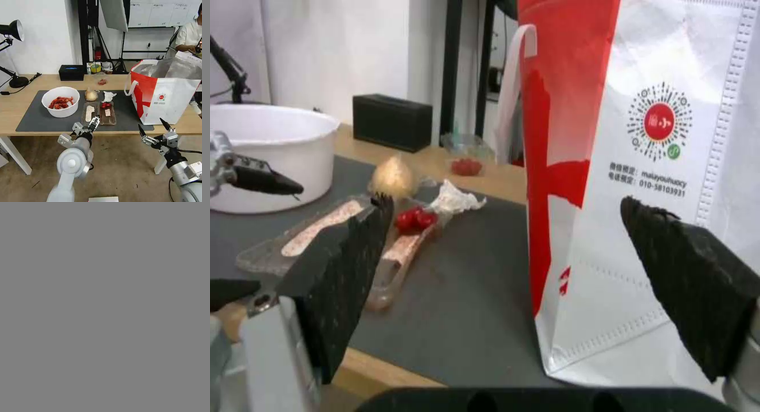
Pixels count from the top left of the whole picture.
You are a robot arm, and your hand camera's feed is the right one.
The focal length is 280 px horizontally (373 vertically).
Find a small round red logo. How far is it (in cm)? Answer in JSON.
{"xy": [660, 121], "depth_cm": 21.9}
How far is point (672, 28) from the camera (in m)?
0.213
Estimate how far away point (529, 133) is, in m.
0.308
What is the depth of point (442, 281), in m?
0.367
